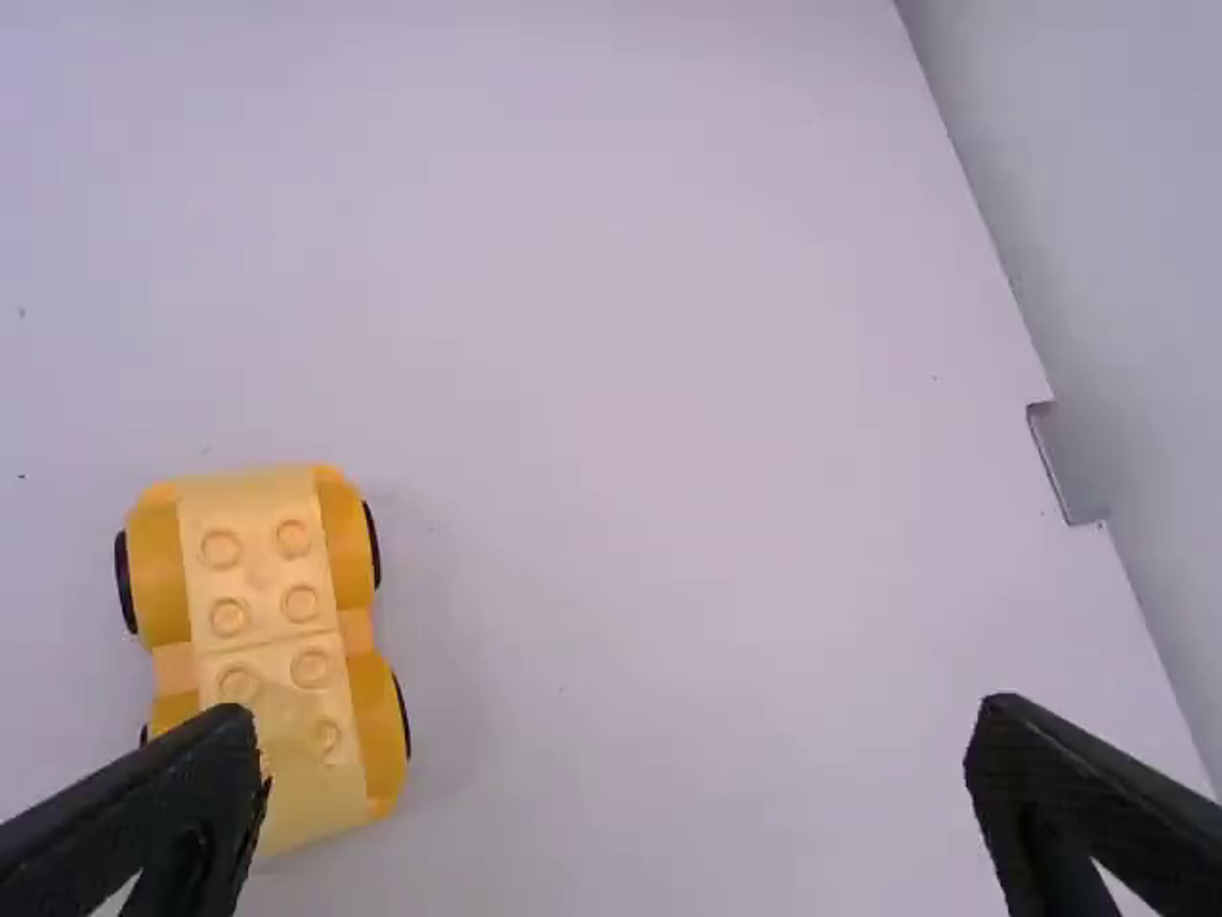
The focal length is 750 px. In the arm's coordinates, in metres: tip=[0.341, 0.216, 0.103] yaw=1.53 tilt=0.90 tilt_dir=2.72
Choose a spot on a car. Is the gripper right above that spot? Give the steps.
Car: at (249, 574)
Spot straight below the gripper: (413, 748)
Gap right in the image ≈ -0.049 m
Gap up in the image ≈ 0.039 m
Image right, in the arm's axes = (cos(yaw), sin(yaw)) = (cos(1.53), sin(1.53)) = (0.041, 0.999)
Image up, in the arm's axes = (-sin(yaw), cos(yaw)) = (-0.999, 0.041)
Move = gap right × image right + gap up × image up = -0.049 × (0.041, 0.999) + 0.039 × (-0.999, 0.041) = (-0.041, -0.047) m
Goal = tip + move = (0.341, 0.216) + (-0.041, -0.047) = (0.300, 0.169) m
Length of the move = √((-0.041)² + (-0.047)²) = 0.062 m
Lined up (within 0.02 m)? 0.062 ≥ 0.02, so no
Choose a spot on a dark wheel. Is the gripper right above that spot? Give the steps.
Dark wheel: at (121, 539)
Spot straight below the gripper: (413, 748)
Gap right in the image ≈ -0.079 m
Gap up in the image ≈ 0.048 m
Image right, in the arm's axes = (cos(yaw), sin(yaw)) = (cos(1.53), sin(1.53)) = (0.041, 0.999)
Image up, in the arm's axes = (-sin(yaw), cos(yaw)) = (-0.999, 0.041)
Move = gap right × image right + gap up × image up = -0.079 × (0.041, 0.999) + 0.048 × (-0.999, 0.041) = (-0.051, -0.077) m
Goal = tip + move = (0.341, 0.216) + (-0.051, -0.077) = (0.290, 0.139) m
Length of the move = √((-0.051)² + (-0.077)²) = 0.092 m
Lined up (within 0.02 m)? 0.092 ≥ 0.02, so no
